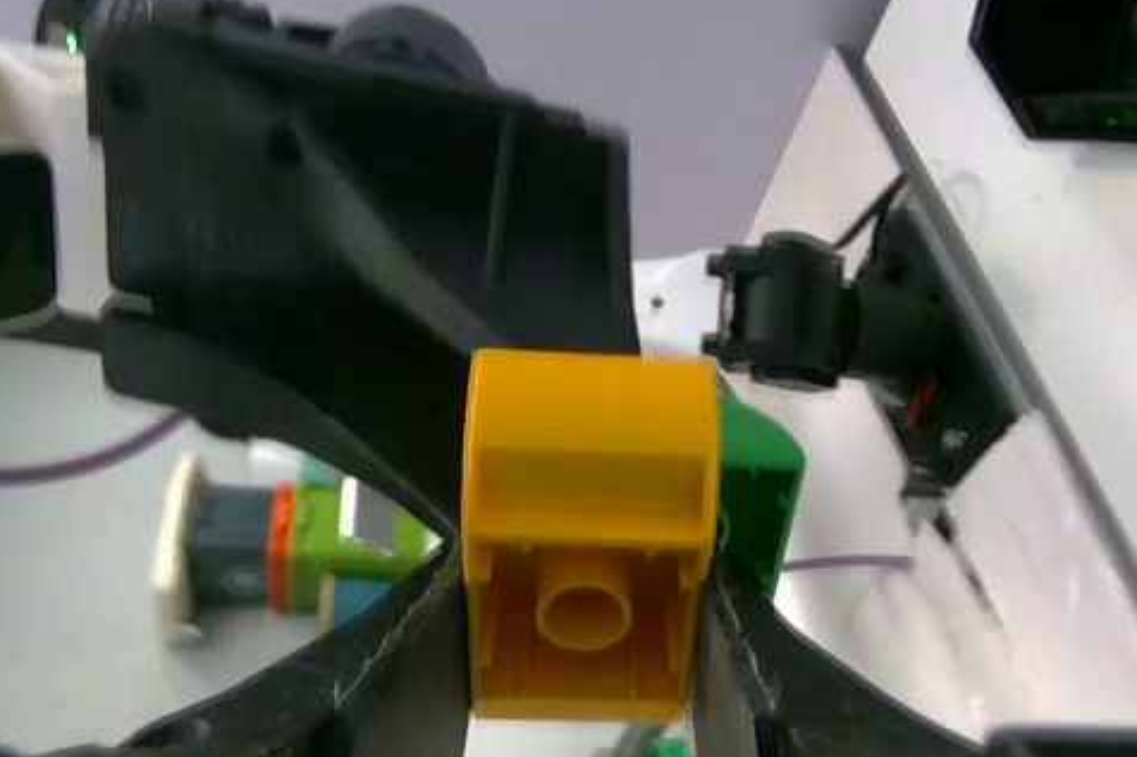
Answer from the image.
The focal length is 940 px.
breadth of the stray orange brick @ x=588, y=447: 31 millimeters
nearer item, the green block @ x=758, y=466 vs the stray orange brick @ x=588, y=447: the stray orange brick
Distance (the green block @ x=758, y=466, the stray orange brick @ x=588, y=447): 32 millimeters
